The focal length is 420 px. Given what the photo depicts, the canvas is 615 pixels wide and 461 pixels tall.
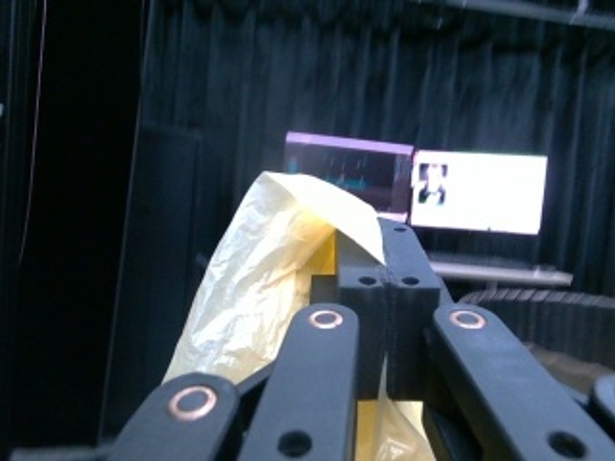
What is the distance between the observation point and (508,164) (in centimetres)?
188.6

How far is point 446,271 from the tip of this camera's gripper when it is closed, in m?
1.60

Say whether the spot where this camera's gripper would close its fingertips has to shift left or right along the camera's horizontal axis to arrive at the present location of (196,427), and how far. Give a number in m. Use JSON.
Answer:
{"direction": "left", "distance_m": 0.029}

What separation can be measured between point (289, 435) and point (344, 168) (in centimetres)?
190.6

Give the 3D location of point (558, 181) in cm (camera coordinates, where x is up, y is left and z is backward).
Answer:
(26.7, -136.5, -218.6)

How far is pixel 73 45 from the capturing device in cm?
119.4

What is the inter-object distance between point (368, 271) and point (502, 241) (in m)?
2.17

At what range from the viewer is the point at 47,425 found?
4.295 feet

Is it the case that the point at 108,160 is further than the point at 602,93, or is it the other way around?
the point at 602,93

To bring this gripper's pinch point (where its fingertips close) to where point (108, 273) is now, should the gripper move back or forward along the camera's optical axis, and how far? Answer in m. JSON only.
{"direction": "forward", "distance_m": 1.167}

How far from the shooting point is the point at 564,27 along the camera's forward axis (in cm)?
214.3

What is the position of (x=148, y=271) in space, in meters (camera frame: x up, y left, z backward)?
(-0.141, 0.535, -1.444)

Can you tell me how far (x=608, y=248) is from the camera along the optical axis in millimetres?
2207

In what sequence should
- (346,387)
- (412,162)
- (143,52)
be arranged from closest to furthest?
(346,387)
(143,52)
(412,162)

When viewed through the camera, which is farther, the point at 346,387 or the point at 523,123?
the point at 523,123

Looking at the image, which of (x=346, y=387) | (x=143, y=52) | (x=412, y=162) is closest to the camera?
(x=346, y=387)

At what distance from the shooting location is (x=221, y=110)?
2.11m

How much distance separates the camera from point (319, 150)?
75.13 inches

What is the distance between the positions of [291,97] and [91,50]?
107.1 centimetres

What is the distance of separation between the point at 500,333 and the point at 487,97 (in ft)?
7.85

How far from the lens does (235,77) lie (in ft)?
6.89

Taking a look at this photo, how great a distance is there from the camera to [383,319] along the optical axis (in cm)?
8.3

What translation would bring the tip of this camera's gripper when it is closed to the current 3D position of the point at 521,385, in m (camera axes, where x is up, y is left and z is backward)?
(-0.014, -0.014, 0.056)

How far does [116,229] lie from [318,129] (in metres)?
1.18

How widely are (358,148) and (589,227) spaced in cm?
138.9

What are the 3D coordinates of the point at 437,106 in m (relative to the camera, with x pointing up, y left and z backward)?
(0.648, -0.681, -2.145)
